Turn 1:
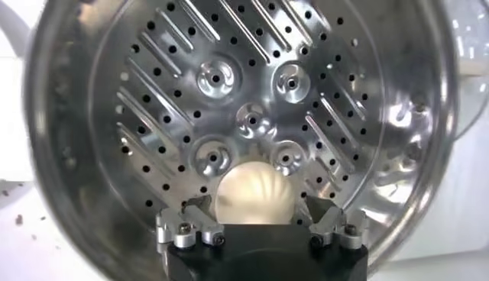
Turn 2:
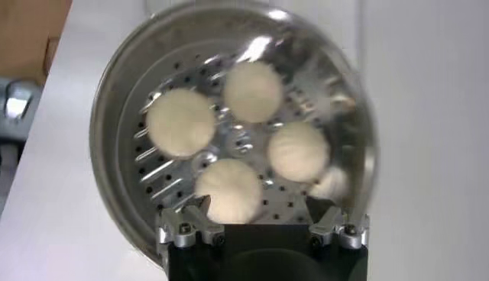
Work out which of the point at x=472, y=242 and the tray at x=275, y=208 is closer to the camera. From the camera's viewpoint, the closer of the point at x=472, y=242 and the tray at x=275, y=208 is the tray at x=275, y=208.
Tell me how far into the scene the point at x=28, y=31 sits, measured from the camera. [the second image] Along the camera's viewing axis, the point at x=28, y=31 is 1054 mm out.
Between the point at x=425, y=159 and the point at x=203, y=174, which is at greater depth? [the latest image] Measured from the camera, the farther of the point at x=425, y=159 and the point at x=203, y=174 is the point at x=425, y=159.
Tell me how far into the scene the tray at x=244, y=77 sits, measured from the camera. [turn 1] In camera coordinates, the tray at x=244, y=77 has a depth of 240 mm.
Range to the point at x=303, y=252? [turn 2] The estimated depth of the point at x=303, y=252 from the camera is 139 mm.
